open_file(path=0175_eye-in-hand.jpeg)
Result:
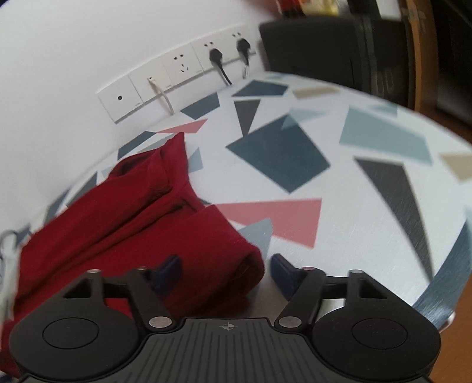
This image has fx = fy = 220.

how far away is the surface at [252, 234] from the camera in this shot The depth is 0.201 m.
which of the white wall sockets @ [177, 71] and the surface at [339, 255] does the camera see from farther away The white wall sockets @ [177, 71] lies farther out.
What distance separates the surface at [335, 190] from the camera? 0.197 m.
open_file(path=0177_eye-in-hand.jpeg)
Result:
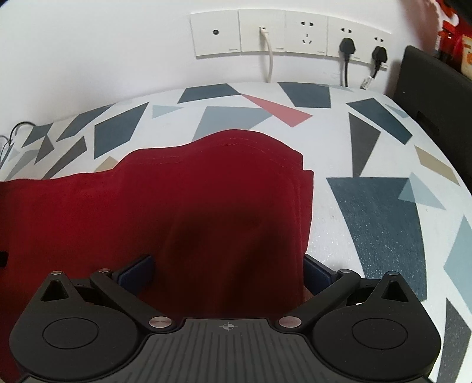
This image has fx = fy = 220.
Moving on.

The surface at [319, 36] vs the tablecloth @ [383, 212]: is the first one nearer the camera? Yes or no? No.
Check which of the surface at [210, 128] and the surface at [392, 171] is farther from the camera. I'd go with the surface at [210, 128].
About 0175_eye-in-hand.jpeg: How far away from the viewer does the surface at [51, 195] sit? The surface at [51, 195] sits about 0.479 m away.
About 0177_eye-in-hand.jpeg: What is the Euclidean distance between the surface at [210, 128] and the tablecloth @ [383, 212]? It comes to 0.230 m.
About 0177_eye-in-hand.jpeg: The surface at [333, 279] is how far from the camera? Roughly 0.088 m from the viewpoint.
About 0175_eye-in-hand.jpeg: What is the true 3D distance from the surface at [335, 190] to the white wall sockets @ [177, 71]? Somewhere around 0.472 m.
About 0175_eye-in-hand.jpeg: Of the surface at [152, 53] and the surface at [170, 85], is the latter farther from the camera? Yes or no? Yes.
